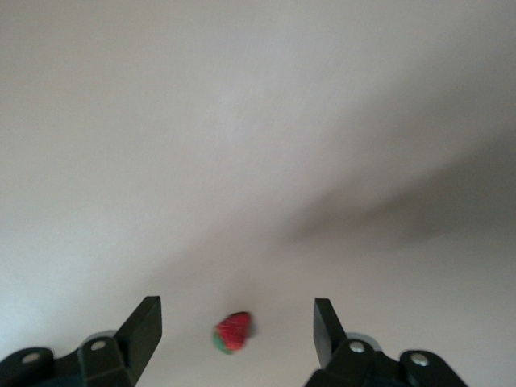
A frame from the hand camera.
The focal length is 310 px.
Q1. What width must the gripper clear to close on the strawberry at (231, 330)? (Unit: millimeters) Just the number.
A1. 35

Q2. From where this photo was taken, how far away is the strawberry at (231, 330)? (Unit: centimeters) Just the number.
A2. 29.2

